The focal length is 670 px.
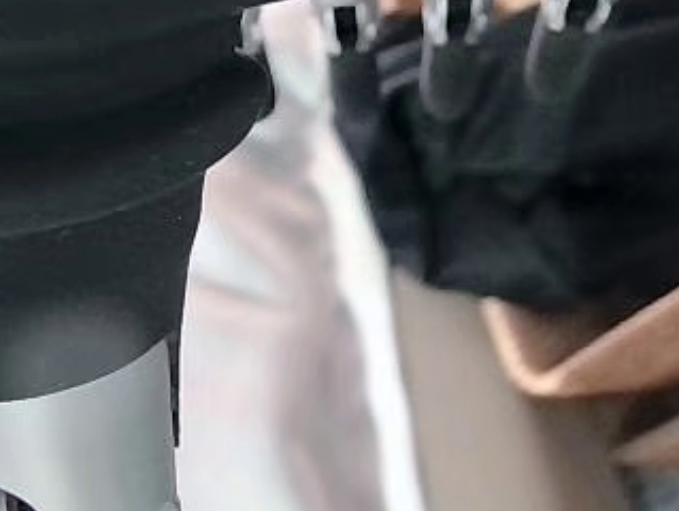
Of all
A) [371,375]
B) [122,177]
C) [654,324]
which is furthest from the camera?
[371,375]

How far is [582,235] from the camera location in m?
0.365

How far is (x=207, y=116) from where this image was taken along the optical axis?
0.064 m

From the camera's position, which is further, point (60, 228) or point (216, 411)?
point (216, 411)

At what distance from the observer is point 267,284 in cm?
43.5

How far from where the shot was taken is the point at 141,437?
0.075 meters

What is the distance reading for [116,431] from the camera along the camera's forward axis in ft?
0.235

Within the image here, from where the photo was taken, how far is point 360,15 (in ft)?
0.477

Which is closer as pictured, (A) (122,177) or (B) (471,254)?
(A) (122,177)

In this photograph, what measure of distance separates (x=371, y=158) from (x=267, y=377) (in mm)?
147

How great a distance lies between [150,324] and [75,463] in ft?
0.055

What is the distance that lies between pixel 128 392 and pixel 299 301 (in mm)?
368

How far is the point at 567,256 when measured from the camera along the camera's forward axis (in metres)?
0.365

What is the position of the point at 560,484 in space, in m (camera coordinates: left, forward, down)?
(-0.120, 0.356, 0.123)

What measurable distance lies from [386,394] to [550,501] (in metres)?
0.110

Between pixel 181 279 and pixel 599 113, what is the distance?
1.116 feet

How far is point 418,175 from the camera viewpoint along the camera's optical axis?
1.381 feet

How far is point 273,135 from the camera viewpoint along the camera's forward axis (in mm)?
530

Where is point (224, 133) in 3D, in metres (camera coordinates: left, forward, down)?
(0.011, 0.066, -0.012)

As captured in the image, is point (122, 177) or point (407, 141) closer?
point (122, 177)

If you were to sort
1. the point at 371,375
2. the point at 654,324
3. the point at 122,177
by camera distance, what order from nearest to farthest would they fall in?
the point at 122,177
the point at 654,324
the point at 371,375

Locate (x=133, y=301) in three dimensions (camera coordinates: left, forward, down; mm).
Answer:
(20, 67, 4)

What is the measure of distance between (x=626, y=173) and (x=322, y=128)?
9.94 inches
